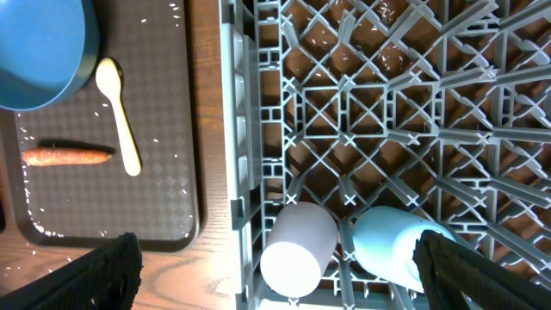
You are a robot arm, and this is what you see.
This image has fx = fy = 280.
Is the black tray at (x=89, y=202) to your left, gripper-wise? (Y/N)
Y.

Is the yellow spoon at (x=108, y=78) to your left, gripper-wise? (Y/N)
Y.

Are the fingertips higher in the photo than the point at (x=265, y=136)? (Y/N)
N.

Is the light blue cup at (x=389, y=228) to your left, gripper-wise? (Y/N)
N.

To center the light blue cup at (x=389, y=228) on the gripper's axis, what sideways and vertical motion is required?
Right: 10.4 cm; down: 9.4 cm.

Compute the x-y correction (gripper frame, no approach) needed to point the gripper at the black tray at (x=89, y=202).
Left: 27.1 cm; down: 16.3 cm.

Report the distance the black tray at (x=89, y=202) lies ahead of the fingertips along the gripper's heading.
Approx. 26.5 cm.

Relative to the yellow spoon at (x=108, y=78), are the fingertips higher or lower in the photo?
Lower.

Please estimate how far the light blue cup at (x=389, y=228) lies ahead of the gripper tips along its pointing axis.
Approx. 12.9 cm.

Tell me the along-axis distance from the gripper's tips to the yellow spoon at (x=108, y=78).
Approx. 30.1 cm.

